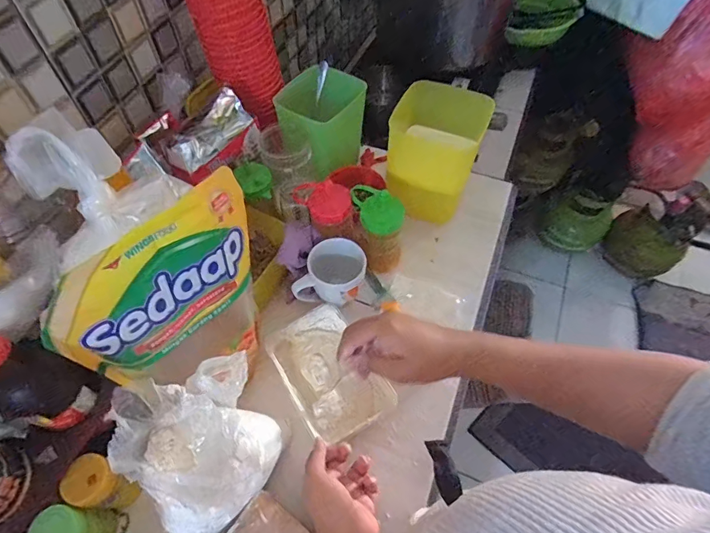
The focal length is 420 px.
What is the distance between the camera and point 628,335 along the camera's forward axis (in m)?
1.731

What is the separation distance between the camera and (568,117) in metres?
1.409

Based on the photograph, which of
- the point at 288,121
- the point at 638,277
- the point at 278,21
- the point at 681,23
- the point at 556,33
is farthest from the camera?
the point at 638,277

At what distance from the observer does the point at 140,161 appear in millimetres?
516

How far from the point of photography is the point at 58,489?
0.413 meters

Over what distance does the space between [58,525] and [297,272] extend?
0.369 meters

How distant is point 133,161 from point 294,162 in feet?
0.735

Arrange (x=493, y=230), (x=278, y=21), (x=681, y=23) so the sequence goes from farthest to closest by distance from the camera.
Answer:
1. (x=681, y=23)
2. (x=278, y=21)
3. (x=493, y=230)

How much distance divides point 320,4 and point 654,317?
1.621 meters

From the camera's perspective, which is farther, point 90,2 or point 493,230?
point 493,230

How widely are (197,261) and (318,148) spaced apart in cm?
32.7

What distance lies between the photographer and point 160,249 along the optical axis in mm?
361

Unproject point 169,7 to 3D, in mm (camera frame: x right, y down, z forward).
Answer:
(-265, -368, 594)

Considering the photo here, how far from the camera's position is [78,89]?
0.506m

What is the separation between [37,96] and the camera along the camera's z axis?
0.457 metres

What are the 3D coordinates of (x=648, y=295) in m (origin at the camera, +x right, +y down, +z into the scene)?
(1.110, 0.113, 1.689)

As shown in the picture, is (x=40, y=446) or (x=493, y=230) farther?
(x=493, y=230)

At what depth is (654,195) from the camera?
5.515 feet

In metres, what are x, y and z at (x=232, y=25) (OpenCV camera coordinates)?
(-0.170, -0.331, 0.583)

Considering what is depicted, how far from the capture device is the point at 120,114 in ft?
1.890

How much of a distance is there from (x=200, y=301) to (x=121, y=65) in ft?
1.203

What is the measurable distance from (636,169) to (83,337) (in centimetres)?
168.0

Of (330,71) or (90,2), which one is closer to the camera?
(90,2)
